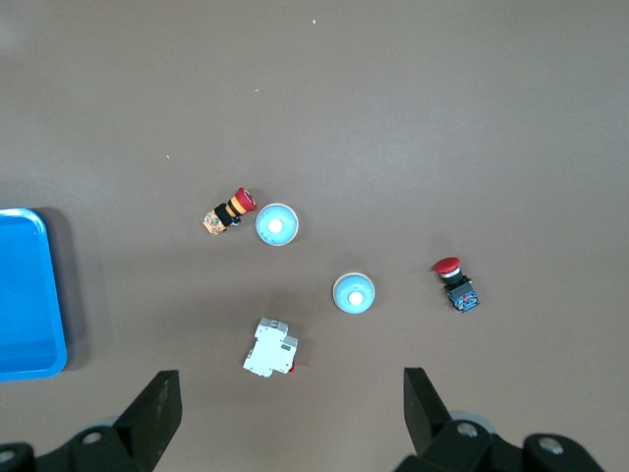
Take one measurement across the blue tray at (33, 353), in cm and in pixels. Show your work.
Real size: about 25.6 cm
Opposite edges: (33, 211), (33, 378)
Size in the image = 378 - 211 = 167 px
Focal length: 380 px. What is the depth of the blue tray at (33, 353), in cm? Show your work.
Distance from the camera = focal length * real size / size in the image = 380 * 25.6 / 167 = 58.3 cm
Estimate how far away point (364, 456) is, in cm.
62.2
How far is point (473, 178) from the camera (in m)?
0.566
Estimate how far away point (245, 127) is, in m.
0.564
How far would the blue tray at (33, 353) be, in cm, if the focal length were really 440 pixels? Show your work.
Distance from the camera = focal length * real size / size in the image = 440 * 25.6 / 167 = 67.4 cm
